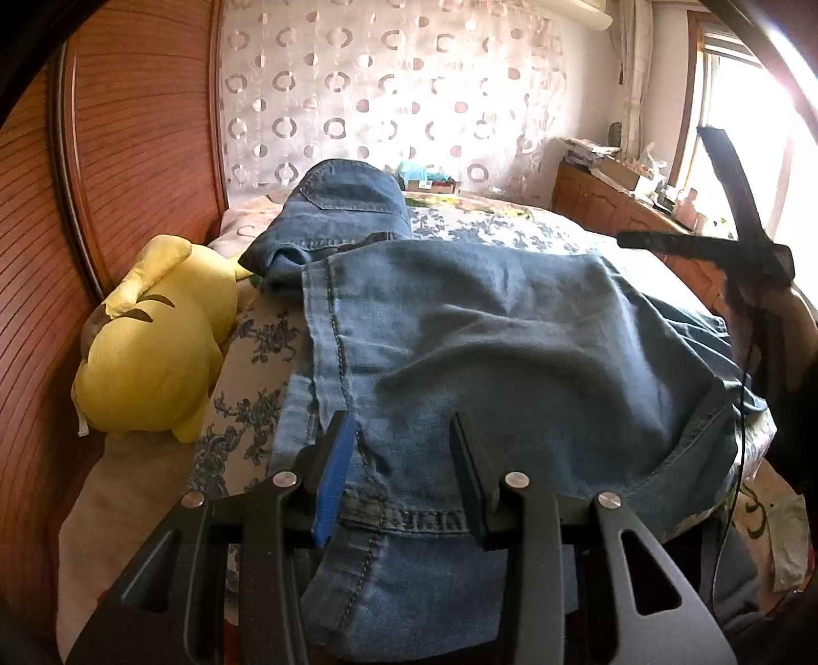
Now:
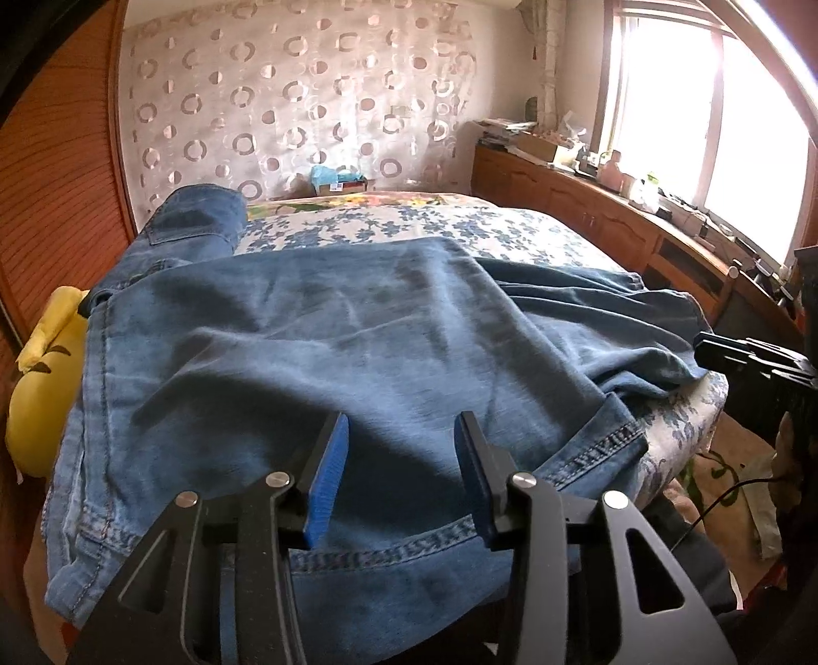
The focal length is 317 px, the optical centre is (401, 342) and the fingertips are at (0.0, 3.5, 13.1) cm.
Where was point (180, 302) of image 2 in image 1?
[420, 276]
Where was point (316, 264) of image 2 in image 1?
[529, 264]
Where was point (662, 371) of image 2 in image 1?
[741, 400]
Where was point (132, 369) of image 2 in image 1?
[371, 335]
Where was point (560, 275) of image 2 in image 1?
[676, 311]
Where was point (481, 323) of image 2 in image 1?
[642, 329]
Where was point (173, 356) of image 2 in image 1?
[421, 328]
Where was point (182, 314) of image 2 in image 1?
[423, 288]
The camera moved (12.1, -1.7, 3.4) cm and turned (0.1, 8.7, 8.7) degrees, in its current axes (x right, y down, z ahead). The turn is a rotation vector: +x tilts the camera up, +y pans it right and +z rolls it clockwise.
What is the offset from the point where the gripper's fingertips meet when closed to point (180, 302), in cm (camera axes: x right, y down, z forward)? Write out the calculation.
Same point in image 1: (420, 276)
Lens distortion: too large to triangulate
Depth ≈ 16.9 cm
Right of the camera ≈ -14.5 cm
Down from the camera ≈ -2.6 cm
Offset = (right, down, depth) − fingertips = (-14.5, -2.6, 16.9) − (0.0, 3.5, 13.1) = (-14.5, -6.1, 3.8) cm
Would the fingertips close on that exact spot? no
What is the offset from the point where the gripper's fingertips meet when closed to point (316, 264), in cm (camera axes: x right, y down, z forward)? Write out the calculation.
Same point in image 1: (529, 264)
Lens distortion: too large to triangulate
Depth ≈ 21.6 cm
Right of the camera ≈ -6.1 cm
Down from the camera ≈ -5.6 cm
Offset = (right, down, depth) − fingertips = (-6.1, -5.6, 21.6) − (0.0, 3.5, 13.1) = (-6.1, -9.1, 8.5) cm
Would the fingertips close on that exact spot? no
